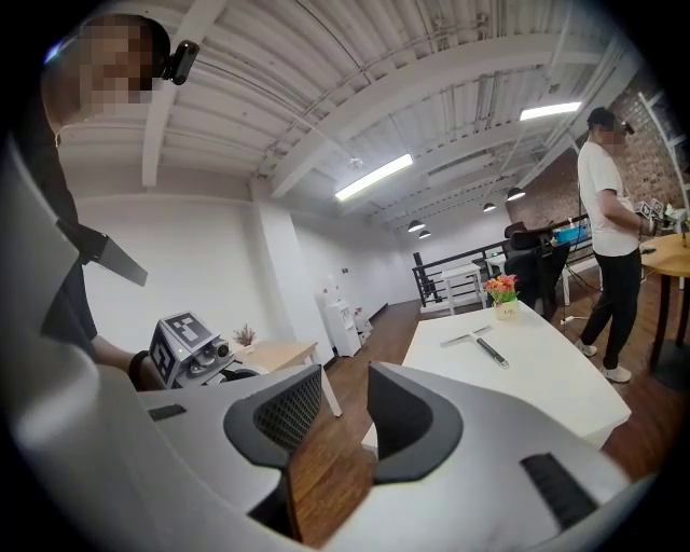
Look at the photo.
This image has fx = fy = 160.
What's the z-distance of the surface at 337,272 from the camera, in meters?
3.227

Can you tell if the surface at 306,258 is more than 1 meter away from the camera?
yes

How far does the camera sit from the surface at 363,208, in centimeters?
433.0

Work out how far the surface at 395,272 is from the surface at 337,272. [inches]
105.8

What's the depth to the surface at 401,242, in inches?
212.8

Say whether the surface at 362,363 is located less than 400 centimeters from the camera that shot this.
yes

